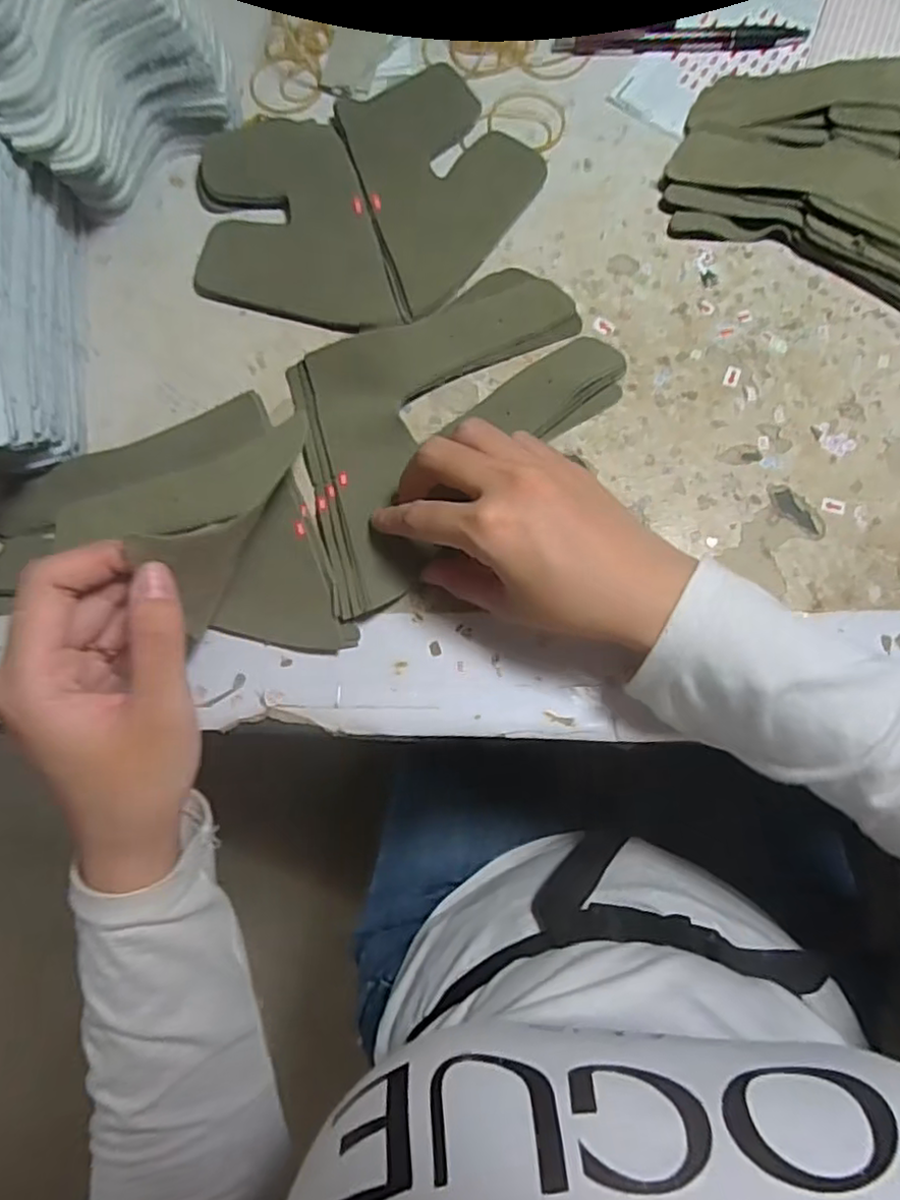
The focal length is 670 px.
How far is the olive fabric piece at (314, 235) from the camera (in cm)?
37.2
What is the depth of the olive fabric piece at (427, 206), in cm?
37.8
